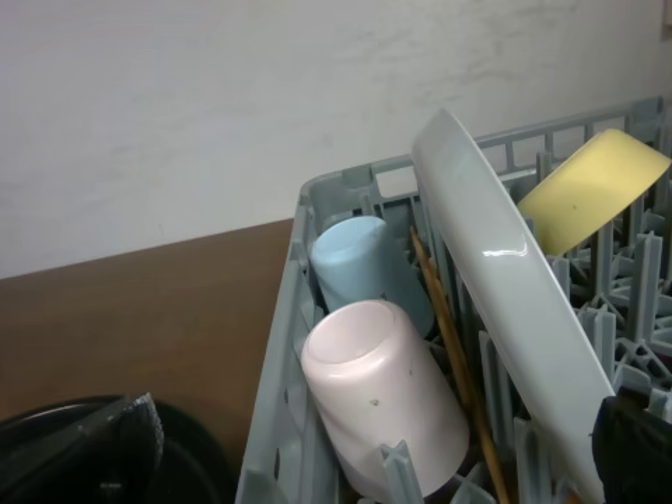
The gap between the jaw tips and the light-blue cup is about 20.4cm.
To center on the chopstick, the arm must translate right.
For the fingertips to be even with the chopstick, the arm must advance 13.6cm.
